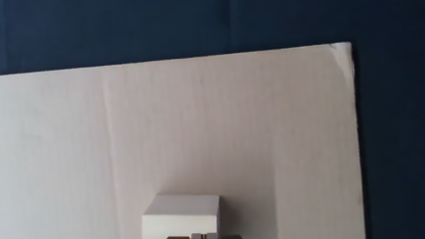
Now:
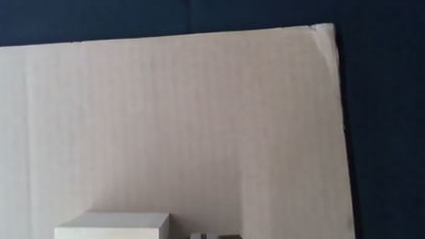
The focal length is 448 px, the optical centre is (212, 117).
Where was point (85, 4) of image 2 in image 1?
[144, 30]
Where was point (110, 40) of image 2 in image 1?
[167, 60]
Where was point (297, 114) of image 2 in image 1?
[319, 117]
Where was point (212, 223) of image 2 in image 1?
[252, 203]
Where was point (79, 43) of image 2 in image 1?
[142, 63]
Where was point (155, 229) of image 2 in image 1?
[213, 216]
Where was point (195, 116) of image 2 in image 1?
[237, 120]
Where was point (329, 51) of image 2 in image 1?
[347, 65]
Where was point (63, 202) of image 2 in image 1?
[137, 188]
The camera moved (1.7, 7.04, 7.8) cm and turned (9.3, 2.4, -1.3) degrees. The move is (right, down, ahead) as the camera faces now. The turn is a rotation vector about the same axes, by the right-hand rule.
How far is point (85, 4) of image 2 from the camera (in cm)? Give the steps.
Same point in image 1: (144, 30)
Lens distortion: small
With the camera's turn undone = (144, 30) rotated by (-9.3, -2.4, 1.3) degrees = (127, 102)
Disparity in y = 102 - 4 = 98 px
Pixels from centre = 102 - 117 = -15 px
Depth = (focal length * move down - pixels from centre * move ahead) / disparity = (448 * 7.04 - (-15) * 7.8) / 98 = (3153.92 - (-117)) / 98 = 3270.92 / 98 = 33.4 cm
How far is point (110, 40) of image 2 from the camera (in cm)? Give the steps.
Same point in image 1: (167, 60)
Lens distortion: small
With the camera's turn undone = (167, 60) rotated by (-9.3, -2.4, 1.3) degrees = (149, 132)
Disparity in y = 132 - 40 = 92 px
Pixels from centre = 132 - 117 = 15 px
Depth = (focal length * move down - pixels from centre * move ahead) / disparity = (448 * 7.04 - 15 * 7.8) / 92 = (3153.92 - 117) / 92 = 3036.92 / 92 = 33.0 cm
